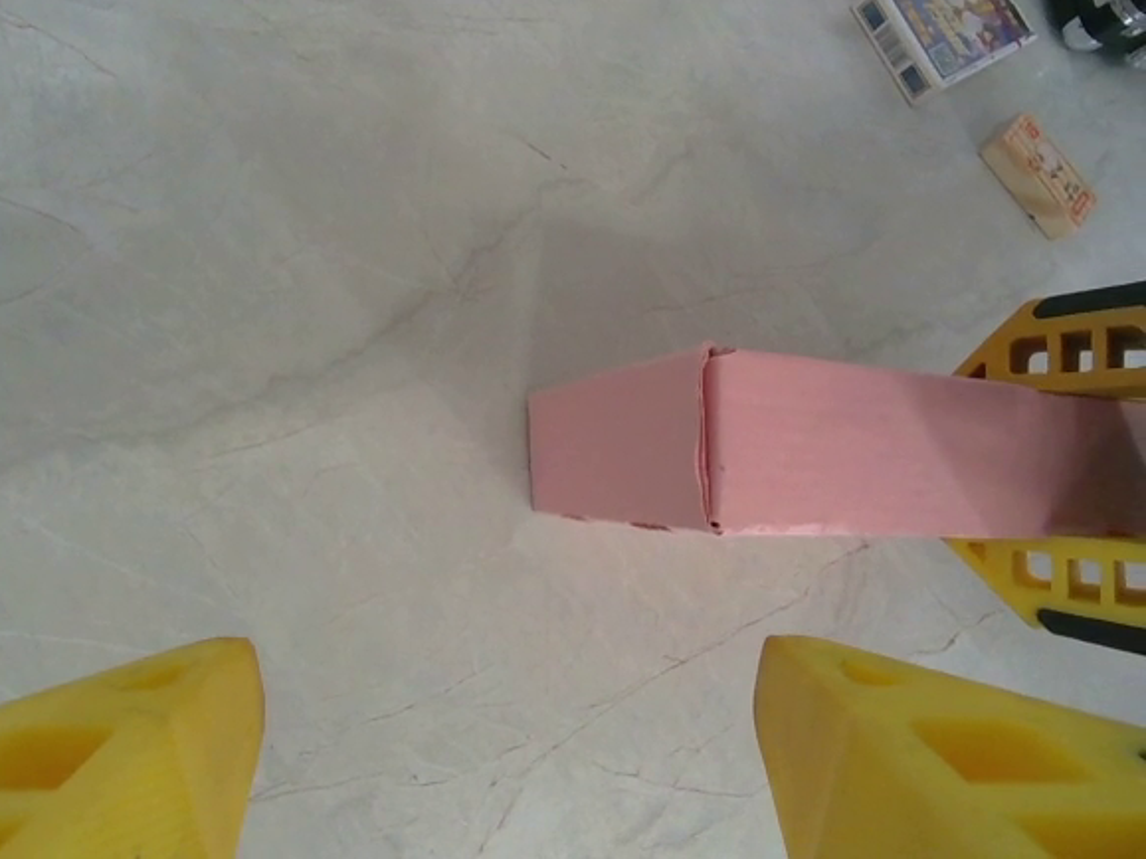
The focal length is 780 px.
[request] Does the tan tag seen at 1042,177 have a width above 2 cm?
[reply] yes
[request] Say whether the small printed card seen at 943,18 appears up or down from the tan tag seen at 1042,177 in the image.
[reply] up
[request] which direction does the small printed card seen at 943,18 have to move sideways to be centered in the pic?
[reply] left
